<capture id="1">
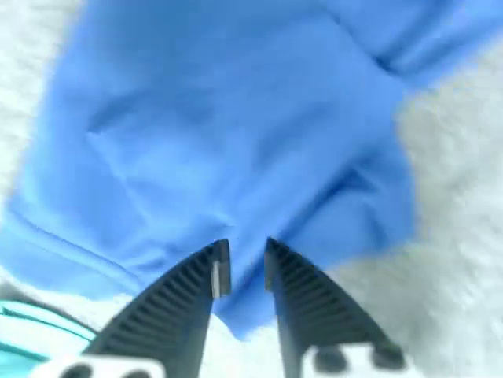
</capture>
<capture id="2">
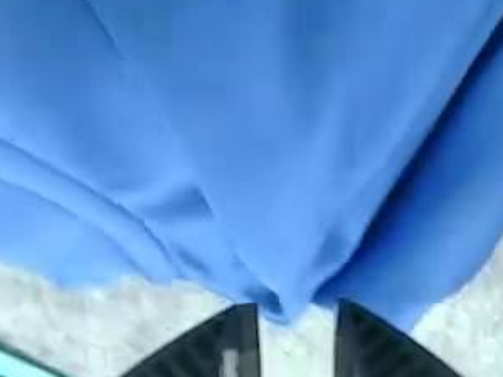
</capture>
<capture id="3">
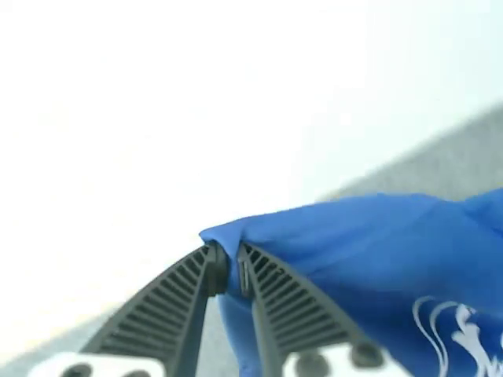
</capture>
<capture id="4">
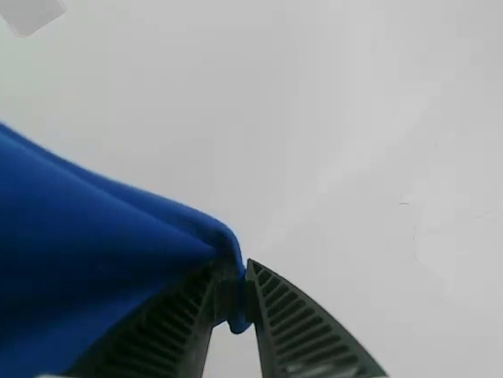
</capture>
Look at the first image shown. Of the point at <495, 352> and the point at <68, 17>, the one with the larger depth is the point at <495, 352>.
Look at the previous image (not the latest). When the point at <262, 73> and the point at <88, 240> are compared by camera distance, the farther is the point at <88, 240>.
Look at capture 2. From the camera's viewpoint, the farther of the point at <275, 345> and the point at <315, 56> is the point at <275, 345>.
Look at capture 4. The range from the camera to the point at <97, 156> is fifty-one centimetres.
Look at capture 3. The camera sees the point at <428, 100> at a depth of fifty-two centimetres.
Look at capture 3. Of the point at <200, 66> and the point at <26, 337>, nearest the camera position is the point at <200, 66>.
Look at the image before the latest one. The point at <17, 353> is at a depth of fifty-eight centimetres.
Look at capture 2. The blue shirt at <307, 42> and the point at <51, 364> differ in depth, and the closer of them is the blue shirt at <307, 42>.
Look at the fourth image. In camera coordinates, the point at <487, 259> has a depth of fifty-three centimetres.
